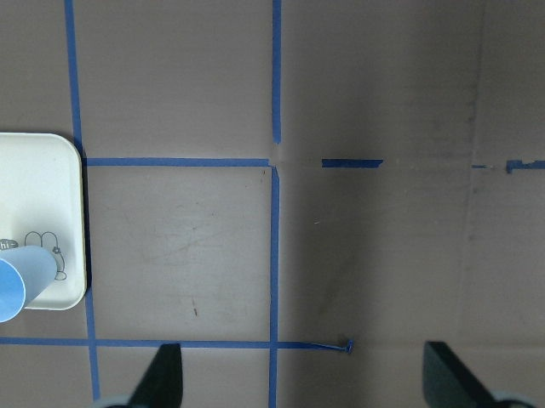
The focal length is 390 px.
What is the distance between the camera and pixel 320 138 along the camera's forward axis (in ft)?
1.56

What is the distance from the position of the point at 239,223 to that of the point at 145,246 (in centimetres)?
12.4

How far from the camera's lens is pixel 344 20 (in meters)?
0.45

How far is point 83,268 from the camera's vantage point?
1.630ft

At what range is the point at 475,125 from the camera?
471mm

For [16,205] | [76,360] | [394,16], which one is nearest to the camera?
[394,16]

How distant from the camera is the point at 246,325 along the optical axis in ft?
1.69

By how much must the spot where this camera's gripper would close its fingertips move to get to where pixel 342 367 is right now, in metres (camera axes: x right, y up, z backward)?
(0.077, -0.160, -0.364)

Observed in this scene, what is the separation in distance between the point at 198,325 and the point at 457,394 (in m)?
0.44

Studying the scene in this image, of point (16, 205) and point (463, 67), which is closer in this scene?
point (463, 67)

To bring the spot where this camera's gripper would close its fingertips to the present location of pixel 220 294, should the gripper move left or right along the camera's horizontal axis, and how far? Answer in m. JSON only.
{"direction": "left", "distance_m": 0.083}

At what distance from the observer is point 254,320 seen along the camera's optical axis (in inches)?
20.26

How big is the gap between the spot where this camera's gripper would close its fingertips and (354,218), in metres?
0.34

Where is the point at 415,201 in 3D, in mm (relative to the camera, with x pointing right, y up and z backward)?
(172, 3, -486)

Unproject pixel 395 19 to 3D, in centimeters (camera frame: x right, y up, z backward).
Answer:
(13.7, 21.3, -45.2)

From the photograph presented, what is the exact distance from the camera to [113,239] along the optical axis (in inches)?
19.65

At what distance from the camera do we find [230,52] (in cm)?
46.0

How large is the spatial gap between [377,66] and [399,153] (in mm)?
106

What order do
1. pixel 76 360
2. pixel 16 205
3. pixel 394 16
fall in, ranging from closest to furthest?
pixel 394 16 < pixel 16 205 < pixel 76 360

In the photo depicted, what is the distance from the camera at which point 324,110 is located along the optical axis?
47.0 cm

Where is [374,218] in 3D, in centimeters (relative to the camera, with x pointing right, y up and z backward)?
(12.2, -1.8, -49.0)

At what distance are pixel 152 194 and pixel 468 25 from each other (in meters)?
0.42

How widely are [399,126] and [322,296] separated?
0.23 metres

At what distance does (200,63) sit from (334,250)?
0.916ft

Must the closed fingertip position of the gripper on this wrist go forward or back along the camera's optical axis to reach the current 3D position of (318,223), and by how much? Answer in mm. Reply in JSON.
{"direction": "forward", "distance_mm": 332}

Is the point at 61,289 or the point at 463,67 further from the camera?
the point at 61,289

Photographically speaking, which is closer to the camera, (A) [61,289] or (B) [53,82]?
(B) [53,82]
